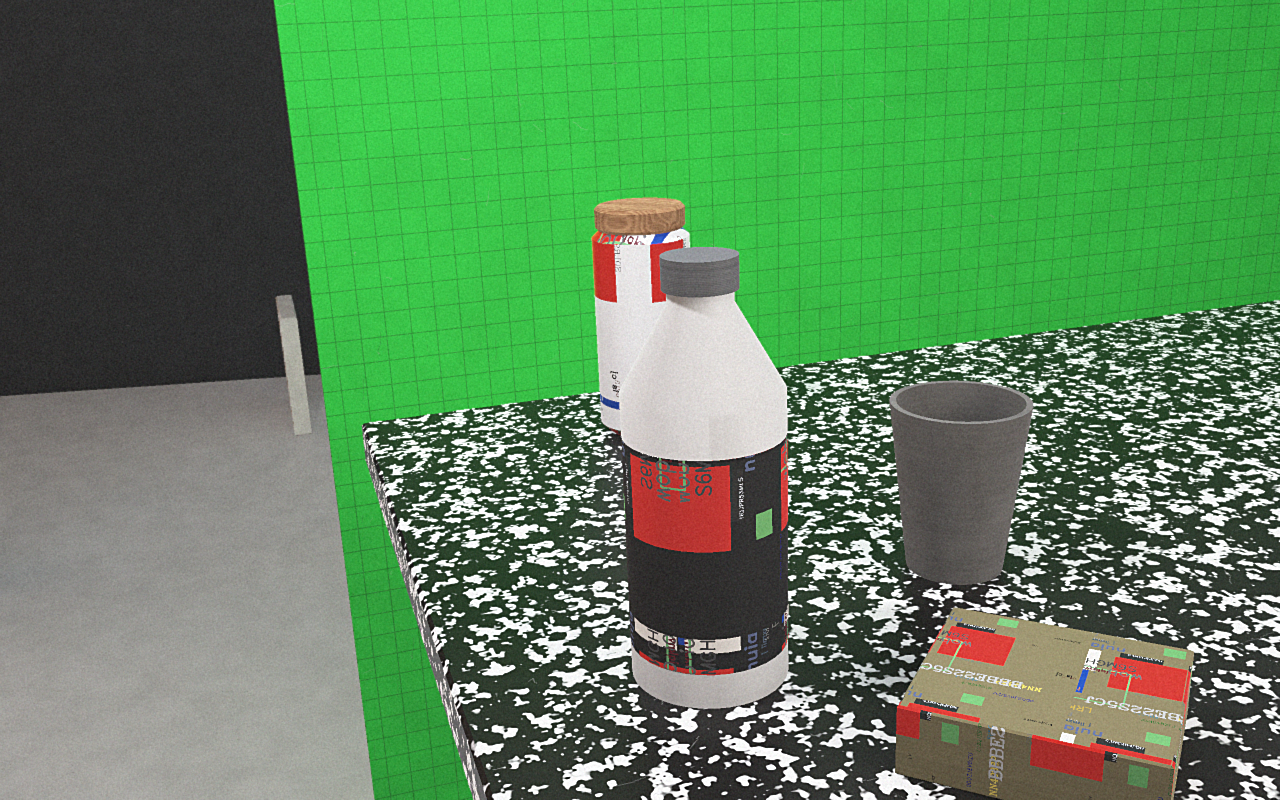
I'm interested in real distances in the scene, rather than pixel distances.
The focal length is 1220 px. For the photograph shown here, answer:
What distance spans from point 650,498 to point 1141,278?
113.7 cm

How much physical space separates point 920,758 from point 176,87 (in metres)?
3.085

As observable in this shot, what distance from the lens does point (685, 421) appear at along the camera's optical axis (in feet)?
1.467

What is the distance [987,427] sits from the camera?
0.541 m

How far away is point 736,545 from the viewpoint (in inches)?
18.22

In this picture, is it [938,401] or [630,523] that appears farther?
[938,401]

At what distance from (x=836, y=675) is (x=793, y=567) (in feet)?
0.335

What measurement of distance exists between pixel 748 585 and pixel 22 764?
149.9 cm

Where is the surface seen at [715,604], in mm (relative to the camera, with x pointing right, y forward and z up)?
(29, 469, -78)

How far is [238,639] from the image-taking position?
193.1 cm

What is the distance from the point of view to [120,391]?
3.274 meters

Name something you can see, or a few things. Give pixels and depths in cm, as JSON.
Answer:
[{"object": "cup", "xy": [958, 475], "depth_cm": 55.2}, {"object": "box", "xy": [1044, 712], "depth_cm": 42.1}]

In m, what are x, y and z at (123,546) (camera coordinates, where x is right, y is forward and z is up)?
(-0.968, 2.295, -0.275)

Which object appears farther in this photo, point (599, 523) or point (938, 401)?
point (599, 523)

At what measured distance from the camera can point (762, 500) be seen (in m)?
0.463

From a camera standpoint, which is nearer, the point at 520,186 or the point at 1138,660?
the point at 1138,660

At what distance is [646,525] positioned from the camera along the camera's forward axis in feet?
1.541

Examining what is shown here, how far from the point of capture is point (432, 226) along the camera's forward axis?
115.5 centimetres
